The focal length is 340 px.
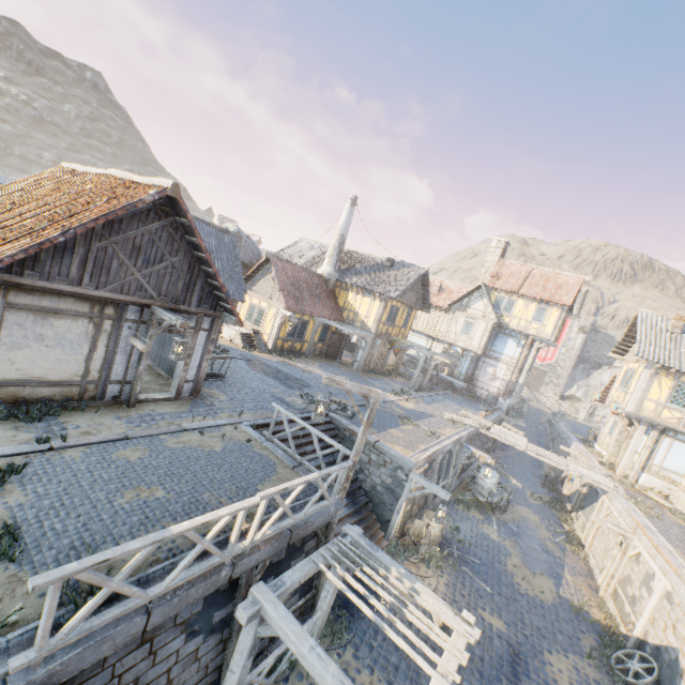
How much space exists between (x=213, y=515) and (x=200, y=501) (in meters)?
2.19

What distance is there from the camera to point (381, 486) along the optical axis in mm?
13016

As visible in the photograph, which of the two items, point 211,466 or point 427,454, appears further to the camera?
point 427,454

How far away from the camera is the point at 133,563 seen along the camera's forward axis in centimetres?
429

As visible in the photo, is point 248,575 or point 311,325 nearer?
point 248,575

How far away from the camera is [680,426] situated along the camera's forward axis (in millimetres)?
18500

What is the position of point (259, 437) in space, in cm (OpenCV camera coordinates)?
(-253, 289, 1046)

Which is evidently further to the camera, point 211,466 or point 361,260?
point 361,260

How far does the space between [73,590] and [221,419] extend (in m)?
6.23

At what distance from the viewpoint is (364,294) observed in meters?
25.4

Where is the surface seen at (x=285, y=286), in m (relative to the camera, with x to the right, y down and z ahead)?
(-3.61, -3.55, 21.61)

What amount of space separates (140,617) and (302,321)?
752 inches

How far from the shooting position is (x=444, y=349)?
103ft

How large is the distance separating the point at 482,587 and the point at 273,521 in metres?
10.1

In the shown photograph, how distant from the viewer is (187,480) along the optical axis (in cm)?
749

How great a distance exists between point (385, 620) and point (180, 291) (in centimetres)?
1087

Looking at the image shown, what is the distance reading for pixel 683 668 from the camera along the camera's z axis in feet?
30.9

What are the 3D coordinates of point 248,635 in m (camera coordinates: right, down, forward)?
(-1.56, 4.87, 5.70)

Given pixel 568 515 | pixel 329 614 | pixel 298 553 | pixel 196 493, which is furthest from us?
pixel 568 515

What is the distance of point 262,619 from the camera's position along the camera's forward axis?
5.69 meters

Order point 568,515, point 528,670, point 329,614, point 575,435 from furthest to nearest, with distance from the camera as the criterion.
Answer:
1. point 575,435
2. point 568,515
3. point 528,670
4. point 329,614

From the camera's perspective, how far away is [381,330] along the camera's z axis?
25469mm

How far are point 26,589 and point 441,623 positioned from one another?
6.82m
